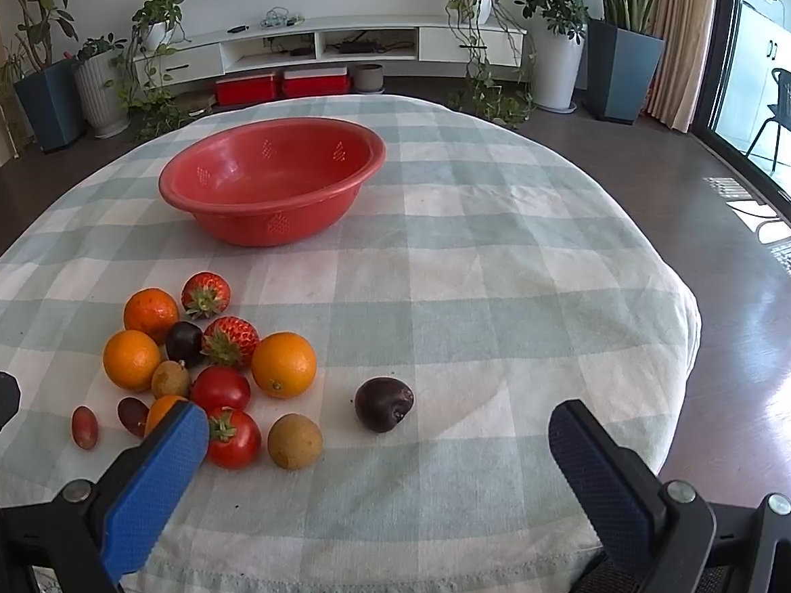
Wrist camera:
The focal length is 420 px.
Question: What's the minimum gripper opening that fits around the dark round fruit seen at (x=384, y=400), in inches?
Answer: 1.2 inches.

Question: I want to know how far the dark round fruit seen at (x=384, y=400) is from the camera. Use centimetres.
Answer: 20.5 centimetres.

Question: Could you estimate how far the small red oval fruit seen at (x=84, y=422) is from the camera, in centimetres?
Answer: 19.1 centimetres.

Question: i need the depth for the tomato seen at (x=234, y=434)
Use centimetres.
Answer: 17.8 centimetres.

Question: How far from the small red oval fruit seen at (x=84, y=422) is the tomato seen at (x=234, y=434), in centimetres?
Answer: 10.8 centimetres.

